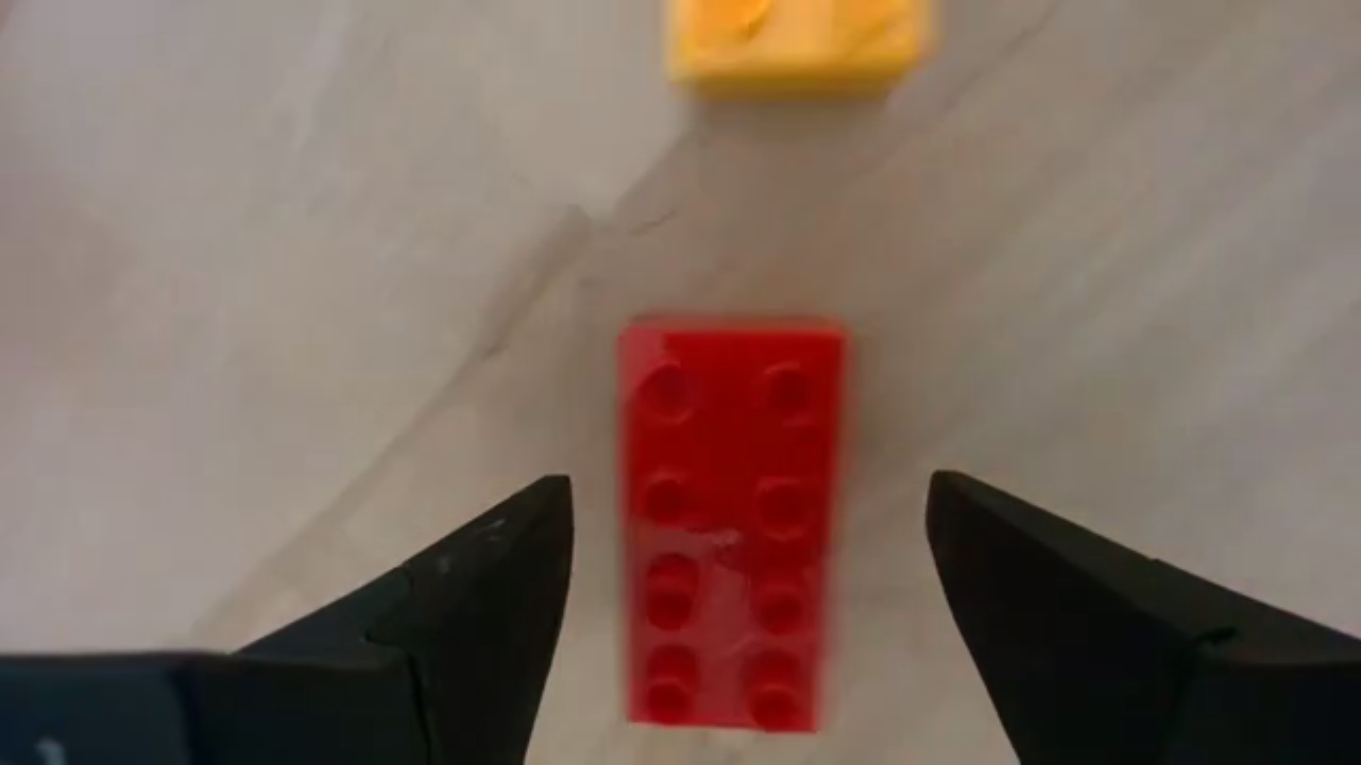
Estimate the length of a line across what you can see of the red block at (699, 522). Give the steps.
Physical size ~ 2.9 cm
Endpoints: (625, 519), (831, 528)
Size in pixels = sqrt((831 - 625)**2 + (528 - 519)**2) = 206 px
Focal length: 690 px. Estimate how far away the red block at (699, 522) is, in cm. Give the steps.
Distance = focal length * physical size / size in pixels = 690 * 2.9 / 206 = 9.7 cm
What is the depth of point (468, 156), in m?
0.109
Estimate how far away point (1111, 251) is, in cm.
10.5
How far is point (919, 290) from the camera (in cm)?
10.8
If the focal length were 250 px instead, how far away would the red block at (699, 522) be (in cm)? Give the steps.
Distance = focal length * physical size / size in pixels = 250 * 2.9 / 206 = 3.5 cm
